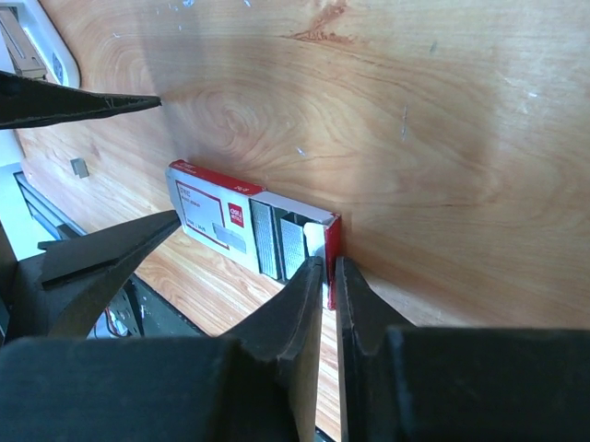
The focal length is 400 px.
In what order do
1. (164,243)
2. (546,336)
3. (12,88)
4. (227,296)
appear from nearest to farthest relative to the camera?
(546,336) < (12,88) < (227,296) < (164,243)

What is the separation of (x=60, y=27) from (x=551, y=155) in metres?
0.31

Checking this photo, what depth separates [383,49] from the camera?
0.10 m

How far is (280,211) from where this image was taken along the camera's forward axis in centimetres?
15.3

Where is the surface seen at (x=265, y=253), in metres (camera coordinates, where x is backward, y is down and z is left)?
(-0.170, 0.014, 0.012)

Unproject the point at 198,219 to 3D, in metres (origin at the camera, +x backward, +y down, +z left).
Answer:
(-0.204, -0.001, 0.048)

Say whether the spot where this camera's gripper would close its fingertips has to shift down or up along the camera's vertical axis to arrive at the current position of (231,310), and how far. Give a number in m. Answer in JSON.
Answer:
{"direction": "down", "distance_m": 0.038}

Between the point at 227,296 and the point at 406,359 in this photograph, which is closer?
the point at 406,359

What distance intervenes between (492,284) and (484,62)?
0.195 feet

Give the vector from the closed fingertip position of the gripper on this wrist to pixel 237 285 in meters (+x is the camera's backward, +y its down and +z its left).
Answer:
(-0.078, 0.020, 0.039)

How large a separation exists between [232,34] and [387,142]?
0.08 metres

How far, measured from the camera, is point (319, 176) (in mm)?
143

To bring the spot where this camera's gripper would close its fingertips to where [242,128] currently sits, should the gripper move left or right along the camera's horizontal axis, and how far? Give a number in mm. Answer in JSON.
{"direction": "left", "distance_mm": 28}

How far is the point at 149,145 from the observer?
242 millimetres

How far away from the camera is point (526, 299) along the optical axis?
3.97 inches

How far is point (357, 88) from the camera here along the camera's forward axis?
116 millimetres

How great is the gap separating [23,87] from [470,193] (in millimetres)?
148

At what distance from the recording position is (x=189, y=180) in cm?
19.7

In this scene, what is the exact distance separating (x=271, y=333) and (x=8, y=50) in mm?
283

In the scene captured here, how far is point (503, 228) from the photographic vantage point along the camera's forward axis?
0.323ft

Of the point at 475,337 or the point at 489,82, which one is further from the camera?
the point at 489,82

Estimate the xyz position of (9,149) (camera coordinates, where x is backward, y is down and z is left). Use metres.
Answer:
(-0.522, -0.090, 0.355)

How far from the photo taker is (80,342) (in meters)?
0.04

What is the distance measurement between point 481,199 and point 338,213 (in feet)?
0.18

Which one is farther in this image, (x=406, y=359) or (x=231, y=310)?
(x=231, y=310)

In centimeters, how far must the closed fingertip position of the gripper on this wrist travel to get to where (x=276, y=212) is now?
2.6

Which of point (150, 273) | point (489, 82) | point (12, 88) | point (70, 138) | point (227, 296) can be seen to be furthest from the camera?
point (70, 138)
